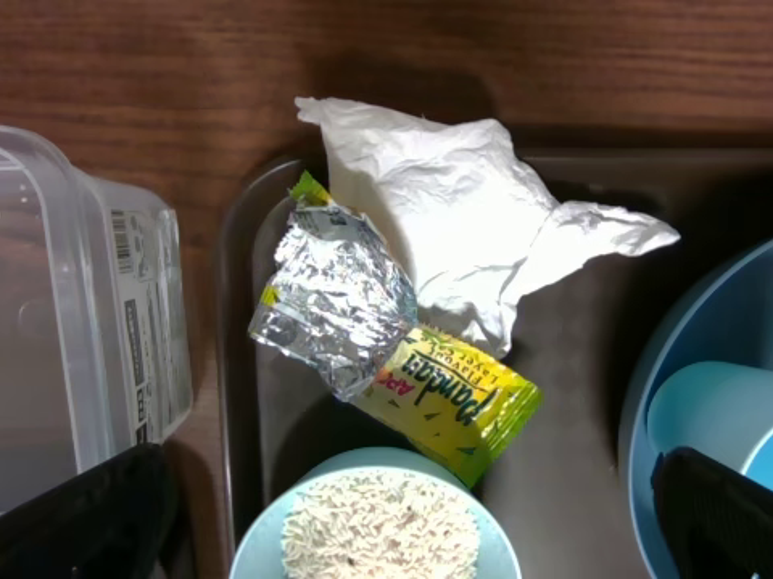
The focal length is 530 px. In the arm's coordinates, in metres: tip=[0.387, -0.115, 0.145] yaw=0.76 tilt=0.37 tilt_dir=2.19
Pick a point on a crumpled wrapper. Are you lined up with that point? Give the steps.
Crumpled wrapper: at (361, 314)
Spot straight below the gripper: (394, 340)
Gap right in the image ≈ -0.014 m
Gap up in the image ≈ 0.011 m
Image right, in the arm's axes = (cos(yaw), sin(yaw)) = (cos(0.76), sin(0.76)) = (0.725, 0.689)
Image up, in the arm's axes = (-sin(yaw), cos(yaw)) = (-0.689, 0.725)
Move = gap right · image right + gap up · image up = -0.014 · (0.725, 0.689) + 0.011 · (-0.689, 0.725) = (-0.018, -0.002) m
New position = tip + move = (0.387, -0.115) + (-0.018, -0.002) = (0.369, -0.117) m
Distance to move = √((-0.018)² + (-0.002)²) = 0.018 m
Lined up (within 0.02 m)? 0.018 < 0.02, so yes
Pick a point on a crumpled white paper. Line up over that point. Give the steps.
Crumpled white paper: at (456, 209)
Spot straight below the gripper: (394, 340)
Gap right in the image ≈ 0.025 m
Gap up in the image ≈ 0.057 m
Image right, in the arm's axes = (cos(yaw), sin(yaw)) = (cos(0.76), sin(0.76)) = (0.725, 0.689)
Image up, in the arm's axes = (-sin(yaw), cos(yaw)) = (-0.689, 0.725)
Move = gap right · image right + gap up · image up = 0.025 · (0.725, 0.689) + 0.057 · (-0.689, 0.725) = (-0.021, 0.059) m
New position = tip + move = (0.387, -0.115) + (-0.021, 0.059) = (0.366, -0.056) m
Distance to move = √((-0.021)² + 0.059²) = 0.063 m
Lined up to begin with (within 0.02 m)? 0.063 ≥ 0.02, so no
